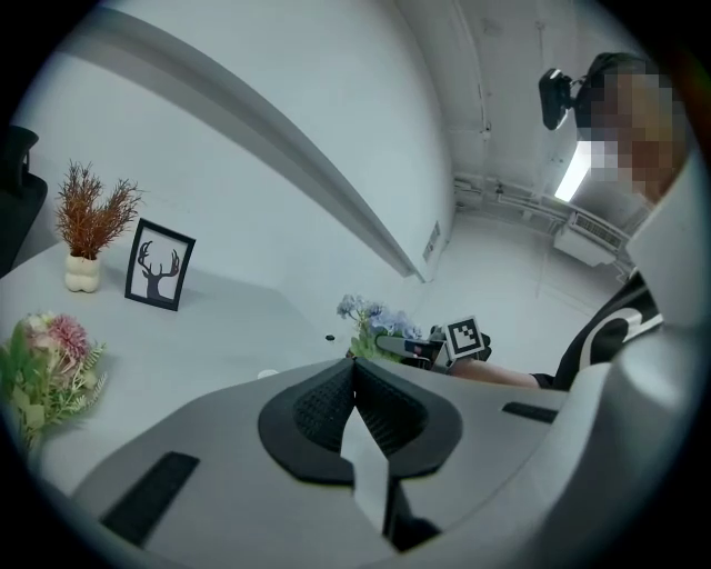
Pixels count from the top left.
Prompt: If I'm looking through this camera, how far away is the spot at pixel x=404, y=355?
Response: It's roughly 28.6 cm from the lens.

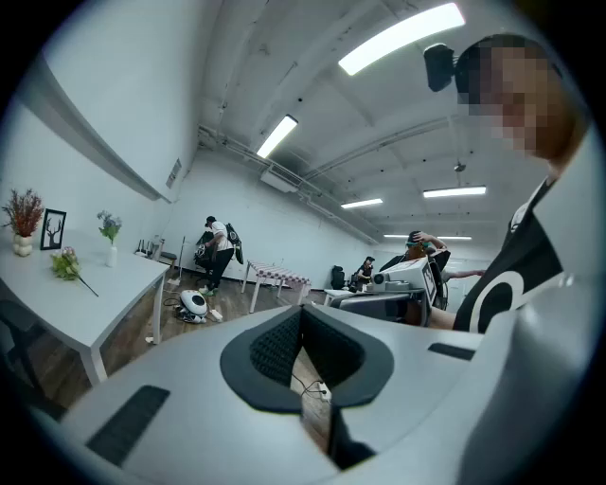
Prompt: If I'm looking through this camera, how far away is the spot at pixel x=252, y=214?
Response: It's roughly 358.5 cm from the lens.

